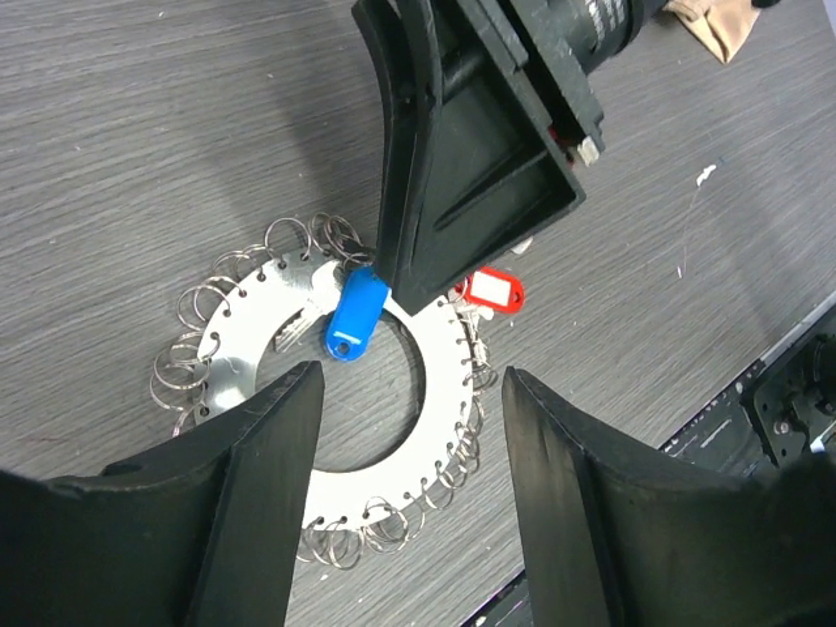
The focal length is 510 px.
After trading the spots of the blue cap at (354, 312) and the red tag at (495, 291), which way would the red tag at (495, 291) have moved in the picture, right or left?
Left.
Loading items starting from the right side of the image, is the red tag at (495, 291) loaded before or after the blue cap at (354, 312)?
Before.
